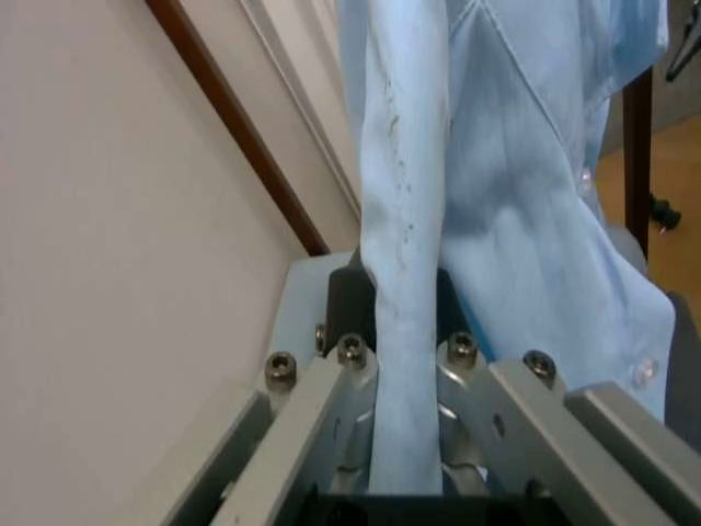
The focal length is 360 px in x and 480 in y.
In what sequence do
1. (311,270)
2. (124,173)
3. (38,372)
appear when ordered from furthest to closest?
(311,270)
(124,173)
(38,372)

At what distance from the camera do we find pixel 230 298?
0.67 m

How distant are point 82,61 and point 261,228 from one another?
38.4cm

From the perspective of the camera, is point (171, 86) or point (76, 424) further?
point (171, 86)

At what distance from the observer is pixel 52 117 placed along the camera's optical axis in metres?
0.47

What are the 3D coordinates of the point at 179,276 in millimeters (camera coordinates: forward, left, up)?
(580, 278, -16)

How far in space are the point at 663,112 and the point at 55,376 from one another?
187.8 centimetres

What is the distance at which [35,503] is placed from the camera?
356 millimetres

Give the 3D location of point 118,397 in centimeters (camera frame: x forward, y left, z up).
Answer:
(45.0, 29.4, -12.8)

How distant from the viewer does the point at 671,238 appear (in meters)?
1.15

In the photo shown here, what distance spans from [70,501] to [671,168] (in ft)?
5.79

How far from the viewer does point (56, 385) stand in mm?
394

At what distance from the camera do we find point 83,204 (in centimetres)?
47.2

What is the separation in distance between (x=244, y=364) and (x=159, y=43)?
0.49 metres

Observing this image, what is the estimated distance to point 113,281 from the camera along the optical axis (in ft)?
1.58

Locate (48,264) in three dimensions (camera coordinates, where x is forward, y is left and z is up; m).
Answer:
(0.418, 0.357, -0.001)

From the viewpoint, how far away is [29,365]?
0.38m

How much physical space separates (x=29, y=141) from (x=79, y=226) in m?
0.09

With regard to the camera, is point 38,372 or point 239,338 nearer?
point 38,372

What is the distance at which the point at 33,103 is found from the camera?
0.45 m

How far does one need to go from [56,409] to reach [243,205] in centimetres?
45.1

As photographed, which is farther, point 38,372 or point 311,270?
point 311,270

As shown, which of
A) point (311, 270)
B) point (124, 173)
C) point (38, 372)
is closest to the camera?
point (38, 372)
